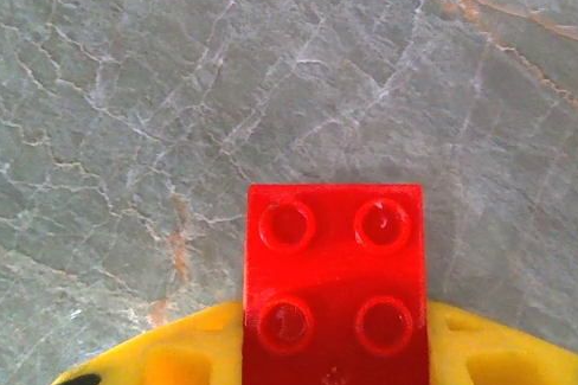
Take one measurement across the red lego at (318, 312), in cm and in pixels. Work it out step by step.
Real span ≈ 2.9 cm
Opposite edges: (245, 312), (425, 312)
Span in the image = 425 - 245 = 180 px
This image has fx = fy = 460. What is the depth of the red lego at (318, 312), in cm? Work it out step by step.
Depth = focal length × real span / span in the image = 460 × 2.9 / 180 = 7.4 cm
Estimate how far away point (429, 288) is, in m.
0.099
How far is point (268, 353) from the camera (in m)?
0.071
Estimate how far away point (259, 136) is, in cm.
10.7
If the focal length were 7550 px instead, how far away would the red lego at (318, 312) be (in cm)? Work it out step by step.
Depth = focal length × real span / span in the image = 7550 × 2.9 / 180 = 121.6 cm
